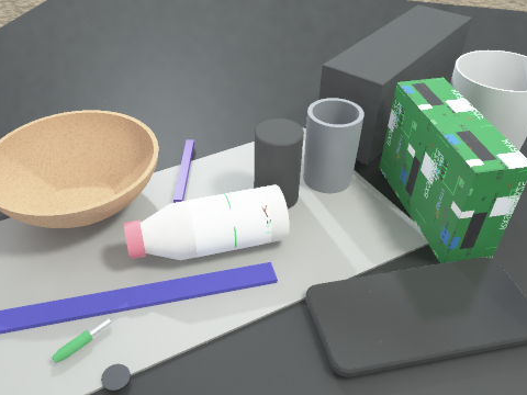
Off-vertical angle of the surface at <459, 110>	90°
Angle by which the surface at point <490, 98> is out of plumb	1°
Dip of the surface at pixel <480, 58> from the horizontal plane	89°
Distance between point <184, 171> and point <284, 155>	12 cm
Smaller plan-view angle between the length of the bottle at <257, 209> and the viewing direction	72°
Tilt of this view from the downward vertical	49°
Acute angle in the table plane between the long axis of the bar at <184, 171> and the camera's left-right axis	90°
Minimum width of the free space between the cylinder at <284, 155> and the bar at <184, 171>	7 cm
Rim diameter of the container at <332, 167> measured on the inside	4 cm
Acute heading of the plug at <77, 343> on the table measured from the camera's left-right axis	47°
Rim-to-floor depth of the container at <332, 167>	7 cm
